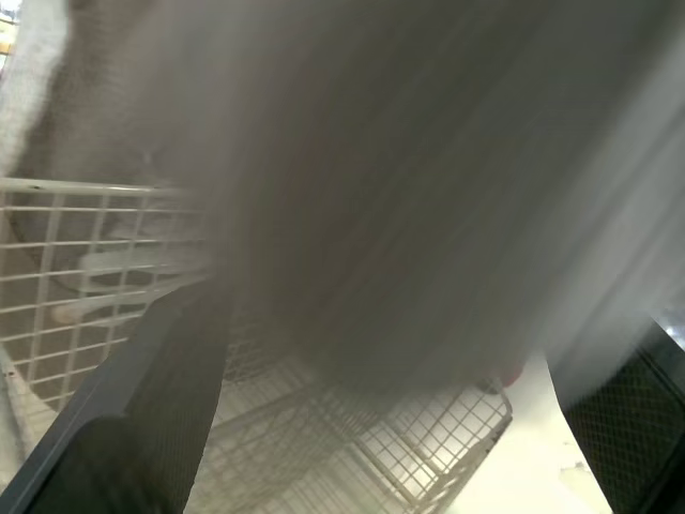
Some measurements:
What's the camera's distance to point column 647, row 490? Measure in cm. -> 6.4 cm
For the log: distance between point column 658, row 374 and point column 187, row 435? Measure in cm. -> 7.7 cm
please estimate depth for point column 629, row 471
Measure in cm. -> 6.7 cm
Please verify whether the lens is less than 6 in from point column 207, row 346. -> yes
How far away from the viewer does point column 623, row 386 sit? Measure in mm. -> 70 mm
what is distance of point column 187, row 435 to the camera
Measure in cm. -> 7.3 cm
